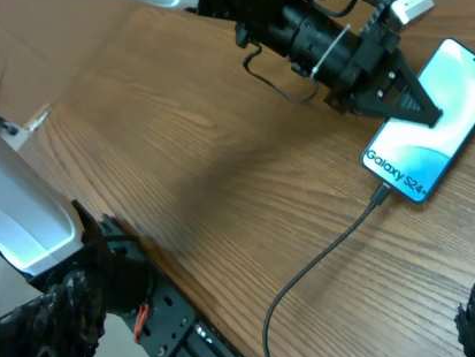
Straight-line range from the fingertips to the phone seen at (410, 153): 302 millimeters.
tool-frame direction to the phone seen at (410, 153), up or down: Down.
